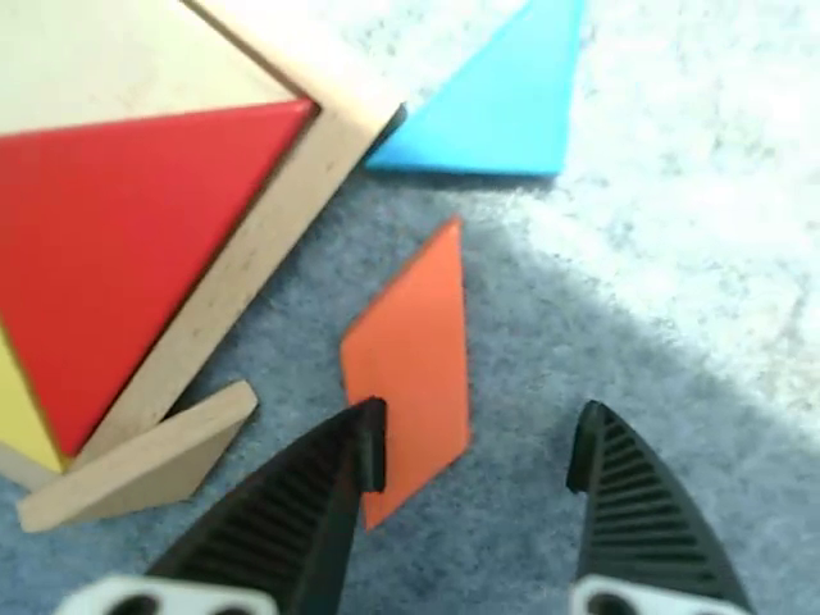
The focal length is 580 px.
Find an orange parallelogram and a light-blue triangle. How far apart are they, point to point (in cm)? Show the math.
Orange parallelogram: pixel (410, 365), depth: about 12.0 cm
Light-blue triangle: pixel (501, 103), depth: about 9.7 cm
Difference across the image: about 4.9 cm
Depth difference = 12.0 - 9.7 = 2.3 cm
Total distance = sqrt(difference across the image^2 + depth difference^2) = sqrt(4.9^2 + 2.3^2) = 5.4 cm
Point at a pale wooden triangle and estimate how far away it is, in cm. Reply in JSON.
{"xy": [141, 463], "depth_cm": 12.0}
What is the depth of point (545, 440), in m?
0.13
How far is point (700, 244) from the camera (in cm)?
11.5
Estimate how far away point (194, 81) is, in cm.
10.3
